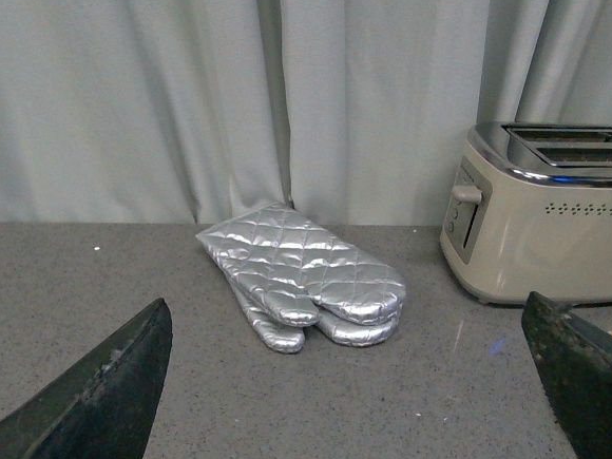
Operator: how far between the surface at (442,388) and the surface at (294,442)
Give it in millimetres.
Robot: About 158 mm apart.
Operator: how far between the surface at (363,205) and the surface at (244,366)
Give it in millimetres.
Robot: About 333 mm apart.
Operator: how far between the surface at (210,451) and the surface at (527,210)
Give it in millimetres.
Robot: About 385 mm apart.
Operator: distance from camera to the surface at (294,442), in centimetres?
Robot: The surface at (294,442) sits about 36.6 cm away.
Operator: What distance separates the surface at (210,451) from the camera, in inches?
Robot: Its depth is about 14.0 in.
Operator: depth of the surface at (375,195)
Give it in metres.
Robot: Approximately 0.659 m.
